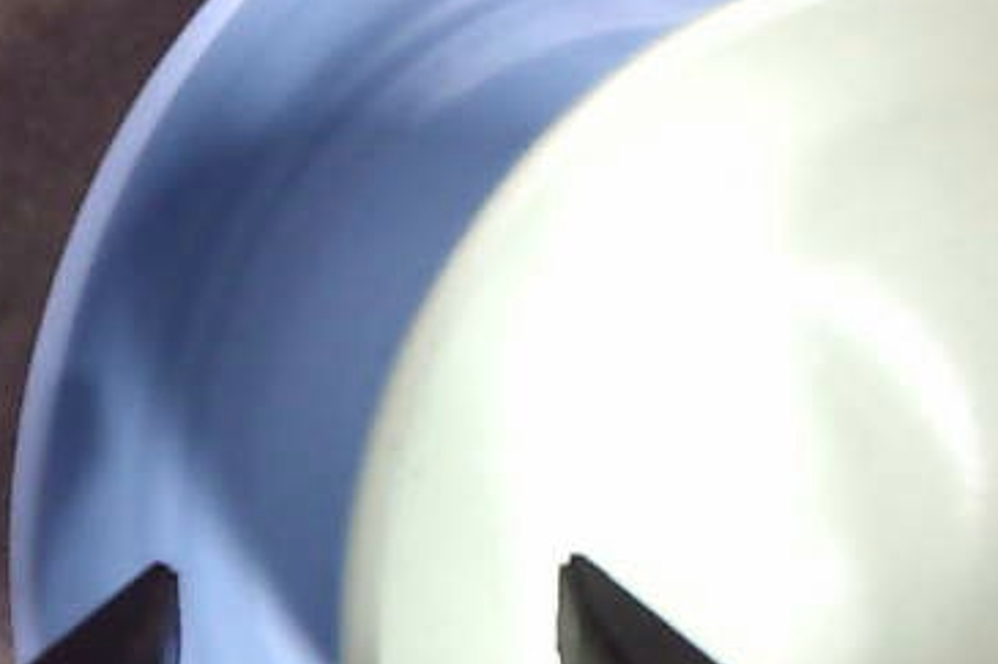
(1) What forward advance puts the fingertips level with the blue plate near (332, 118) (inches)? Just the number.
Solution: 2.2
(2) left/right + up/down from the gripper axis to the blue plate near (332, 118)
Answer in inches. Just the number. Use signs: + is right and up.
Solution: [-0.3, 1.4]
